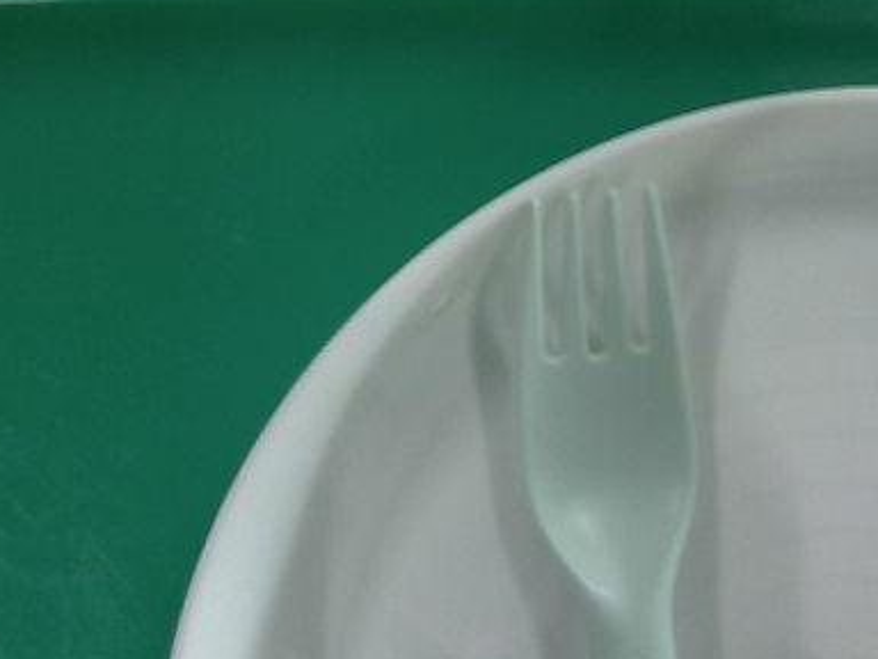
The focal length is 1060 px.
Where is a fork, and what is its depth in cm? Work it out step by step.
Position in the image: (602, 387)
Edge pixels: (525, 470), (696, 463)
Size in pixels = √((696 − 525)² + (470 − 463)²) = 171 px
Actual size ≈ 2.4 cm
Depth = focal length × actual size ÷ size in pixels = 1060 × 2.4 ÷ 171 = 14.9 cm
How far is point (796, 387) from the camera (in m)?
0.148
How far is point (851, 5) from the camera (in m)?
0.154
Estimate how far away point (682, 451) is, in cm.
14.6
